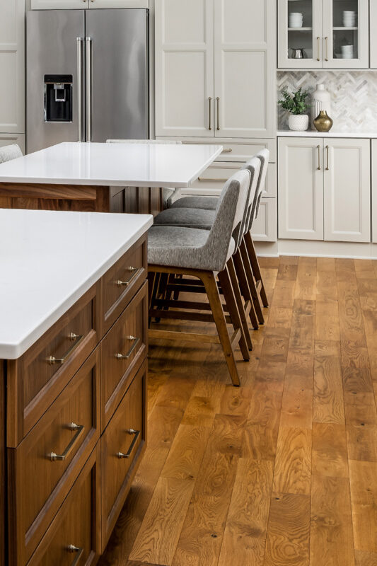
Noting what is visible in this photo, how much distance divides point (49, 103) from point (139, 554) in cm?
420

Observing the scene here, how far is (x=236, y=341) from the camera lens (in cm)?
323

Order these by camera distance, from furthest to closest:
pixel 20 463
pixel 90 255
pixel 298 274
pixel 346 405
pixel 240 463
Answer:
pixel 298 274
pixel 346 405
pixel 240 463
pixel 90 255
pixel 20 463

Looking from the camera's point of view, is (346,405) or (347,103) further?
(347,103)

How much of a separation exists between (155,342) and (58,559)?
2.24m

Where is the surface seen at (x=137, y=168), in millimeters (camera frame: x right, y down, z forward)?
(-225, -509, 3143)

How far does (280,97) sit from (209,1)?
99 cm

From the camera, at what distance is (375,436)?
260cm

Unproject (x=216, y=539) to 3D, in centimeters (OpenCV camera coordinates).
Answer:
(8, 71, 198)

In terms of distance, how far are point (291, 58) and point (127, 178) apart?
300 cm

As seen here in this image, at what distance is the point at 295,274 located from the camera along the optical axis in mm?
5023

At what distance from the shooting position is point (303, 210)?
549cm

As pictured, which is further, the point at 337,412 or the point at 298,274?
the point at 298,274

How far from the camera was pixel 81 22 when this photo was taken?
5.28 meters

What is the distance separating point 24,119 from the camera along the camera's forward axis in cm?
555

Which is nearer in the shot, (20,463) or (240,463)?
(20,463)

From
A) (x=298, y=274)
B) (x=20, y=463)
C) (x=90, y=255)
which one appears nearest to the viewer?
(x=20, y=463)

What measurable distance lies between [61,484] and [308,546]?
866 mm

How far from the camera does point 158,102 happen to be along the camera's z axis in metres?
5.39

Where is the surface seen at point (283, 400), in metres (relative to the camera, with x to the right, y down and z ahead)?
(0.39, 0.48, 2.92)

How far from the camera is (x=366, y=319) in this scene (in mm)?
3967

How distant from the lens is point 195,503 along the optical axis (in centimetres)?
216

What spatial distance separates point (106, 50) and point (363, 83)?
2.03 meters
